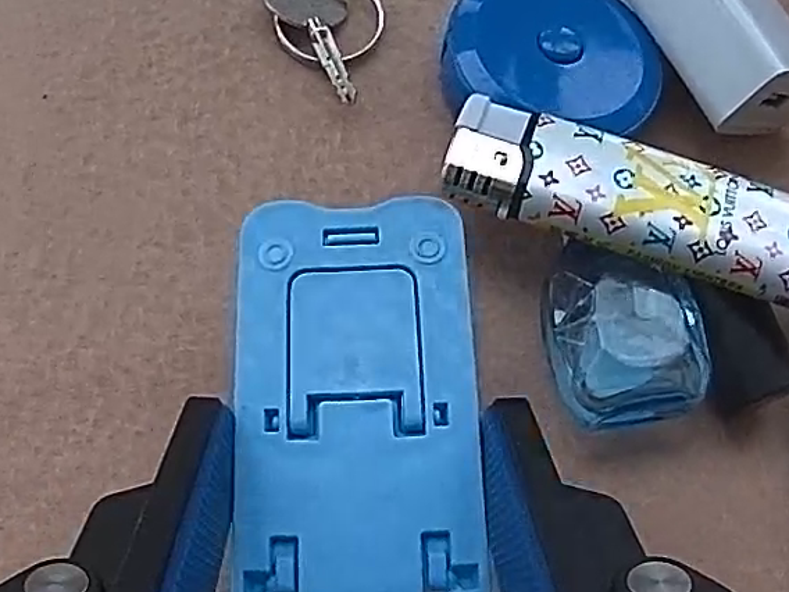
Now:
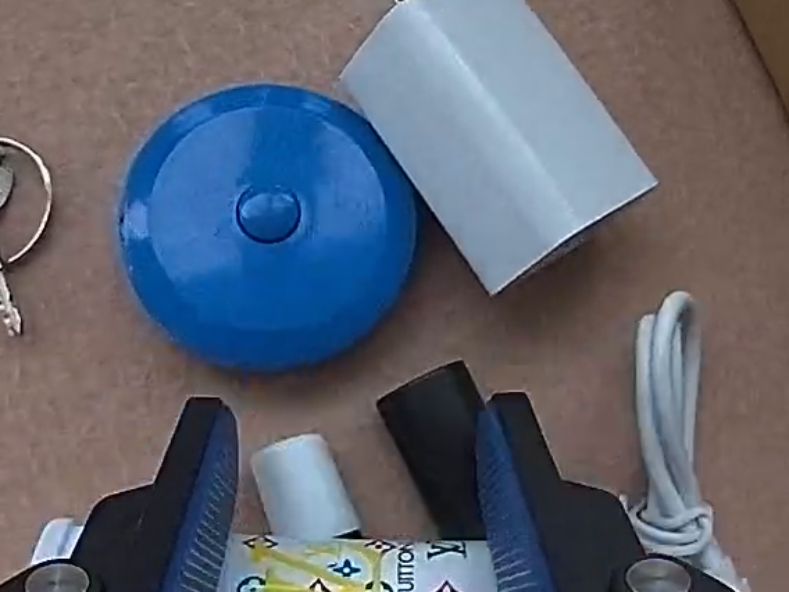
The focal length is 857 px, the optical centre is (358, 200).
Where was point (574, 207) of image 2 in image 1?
[781, 59]
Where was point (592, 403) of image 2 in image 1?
hidden
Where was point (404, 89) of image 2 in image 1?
out of view
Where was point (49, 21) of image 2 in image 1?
out of view
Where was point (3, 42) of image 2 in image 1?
out of view
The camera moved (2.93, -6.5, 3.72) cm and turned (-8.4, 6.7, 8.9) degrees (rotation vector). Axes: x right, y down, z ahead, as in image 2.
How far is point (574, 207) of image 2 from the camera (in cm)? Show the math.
Same point in image 1: (781, 59)
Lens distortion: too large to triangulate
Estimated depth ≈ 12.3 cm
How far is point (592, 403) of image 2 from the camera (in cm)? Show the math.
Same point in image 1: hidden, so can't triangulate
Estimated depth ≈ 14.3 cm
